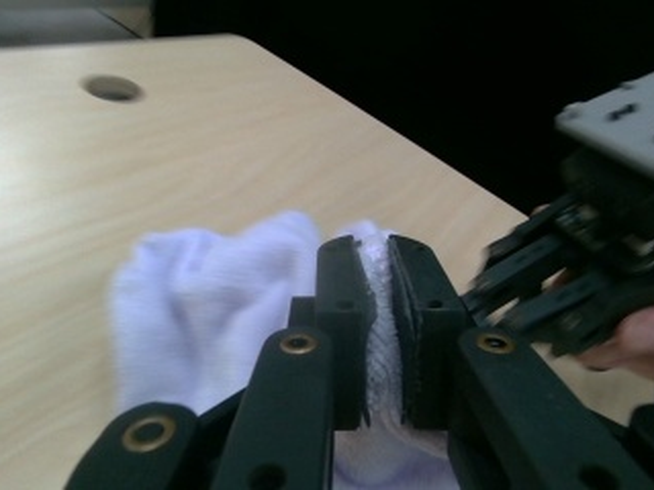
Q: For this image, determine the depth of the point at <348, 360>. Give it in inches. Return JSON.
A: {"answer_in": 3.1}
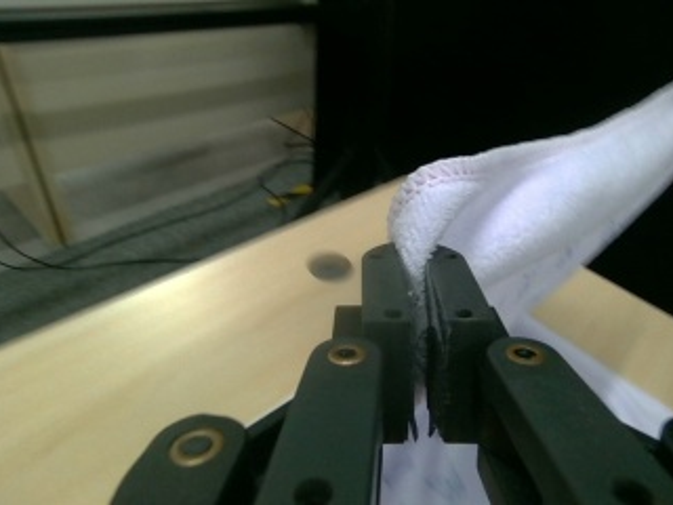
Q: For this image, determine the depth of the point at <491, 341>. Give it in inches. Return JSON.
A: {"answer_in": 3.0}
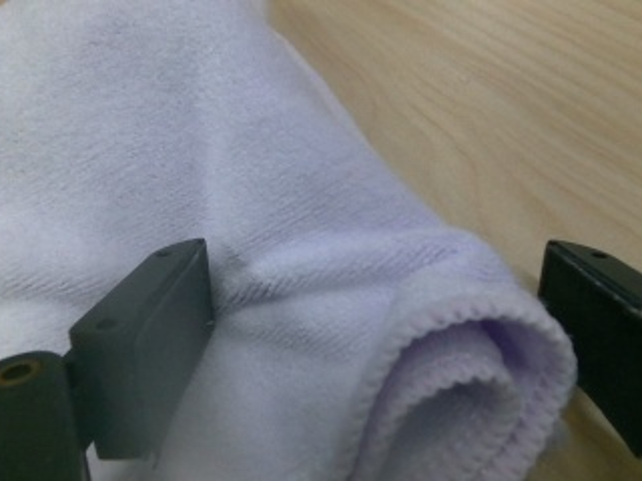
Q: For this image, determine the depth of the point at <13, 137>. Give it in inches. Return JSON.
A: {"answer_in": 4.8}
